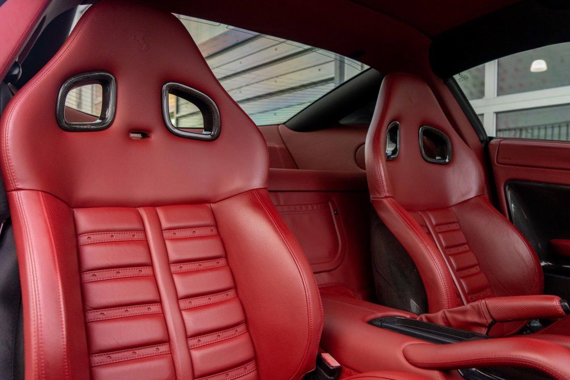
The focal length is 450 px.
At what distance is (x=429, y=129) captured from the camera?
1.96 m

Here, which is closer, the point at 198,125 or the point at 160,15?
the point at 160,15

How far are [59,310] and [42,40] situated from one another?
0.89m

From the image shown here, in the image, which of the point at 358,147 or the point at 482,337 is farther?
the point at 358,147

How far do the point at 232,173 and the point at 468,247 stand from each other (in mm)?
1164

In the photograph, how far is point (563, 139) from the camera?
2372mm

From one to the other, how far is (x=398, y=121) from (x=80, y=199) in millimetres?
1271

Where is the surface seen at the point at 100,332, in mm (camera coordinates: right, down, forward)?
(-412, 320, 987)

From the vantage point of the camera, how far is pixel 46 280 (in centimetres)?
80

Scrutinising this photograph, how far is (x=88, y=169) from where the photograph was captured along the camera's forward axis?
1.07m

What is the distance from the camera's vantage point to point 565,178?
6.70 ft

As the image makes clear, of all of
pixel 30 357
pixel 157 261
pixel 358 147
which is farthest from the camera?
pixel 358 147

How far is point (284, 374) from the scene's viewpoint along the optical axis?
112 centimetres

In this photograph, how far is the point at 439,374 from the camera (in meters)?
1.06

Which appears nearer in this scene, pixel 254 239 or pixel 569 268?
pixel 254 239

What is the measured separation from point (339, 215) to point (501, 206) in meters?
0.82

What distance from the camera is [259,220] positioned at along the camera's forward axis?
47.0 inches

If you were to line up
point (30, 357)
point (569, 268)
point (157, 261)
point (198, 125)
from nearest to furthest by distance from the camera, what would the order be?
point (30, 357) < point (157, 261) < point (198, 125) < point (569, 268)

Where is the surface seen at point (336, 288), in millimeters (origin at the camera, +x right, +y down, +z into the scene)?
(230, 443, 1988)

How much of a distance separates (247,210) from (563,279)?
1.56 metres

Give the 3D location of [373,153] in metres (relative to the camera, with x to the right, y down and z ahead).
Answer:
(0.34, -0.14, 1.74)

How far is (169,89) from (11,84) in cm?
39

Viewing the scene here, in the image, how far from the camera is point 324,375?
3.91ft
